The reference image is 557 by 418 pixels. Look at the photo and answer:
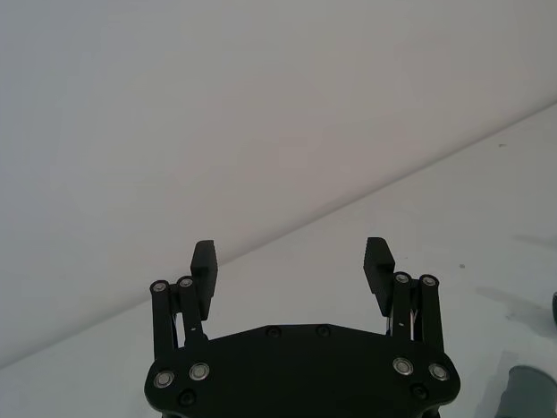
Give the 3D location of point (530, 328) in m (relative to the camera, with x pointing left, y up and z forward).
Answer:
(-0.166, -0.079, 0.230)

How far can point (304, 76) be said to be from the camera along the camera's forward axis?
1.145 feet

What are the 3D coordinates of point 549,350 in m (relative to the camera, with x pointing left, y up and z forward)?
(-0.168, -0.088, 0.216)

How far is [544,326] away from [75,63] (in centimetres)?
36.6

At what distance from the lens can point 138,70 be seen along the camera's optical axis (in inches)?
10.45

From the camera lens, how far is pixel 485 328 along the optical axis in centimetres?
23.3

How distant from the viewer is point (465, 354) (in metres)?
0.218

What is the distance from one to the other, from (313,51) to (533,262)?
0.268m

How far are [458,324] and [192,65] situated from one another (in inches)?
10.95

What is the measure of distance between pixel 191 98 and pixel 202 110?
0.53 inches

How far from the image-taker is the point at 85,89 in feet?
0.832

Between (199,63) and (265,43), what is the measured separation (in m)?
0.064

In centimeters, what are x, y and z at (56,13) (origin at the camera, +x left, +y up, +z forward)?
(14.6, 12.8, 23.0)

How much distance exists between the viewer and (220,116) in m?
0.317

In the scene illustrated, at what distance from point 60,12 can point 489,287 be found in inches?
14.11

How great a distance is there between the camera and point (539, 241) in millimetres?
301

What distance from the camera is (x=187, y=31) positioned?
0.272m

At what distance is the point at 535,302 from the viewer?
248 mm
